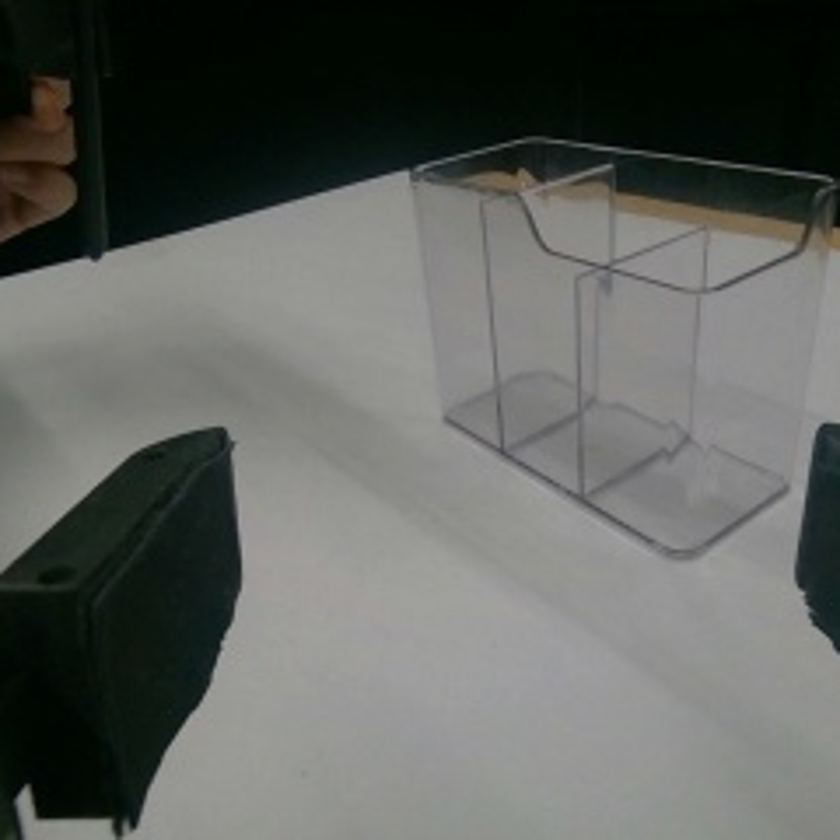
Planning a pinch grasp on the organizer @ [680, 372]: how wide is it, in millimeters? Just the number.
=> 129
